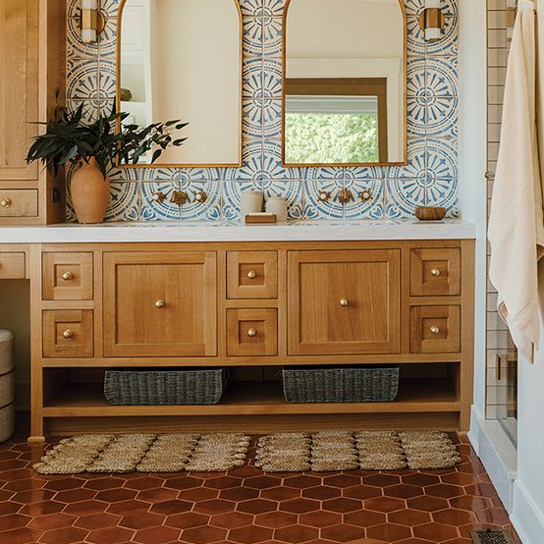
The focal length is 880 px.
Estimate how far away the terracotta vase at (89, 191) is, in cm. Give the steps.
Edges: (92, 158), (92, 224)
True span ≈ 30.4 cm
Apparent span = 224 - 158 = 66 px
Distance from the camera = focal length · true span / apparent span = 880 · 30.4 / 66 = 405.3 cm
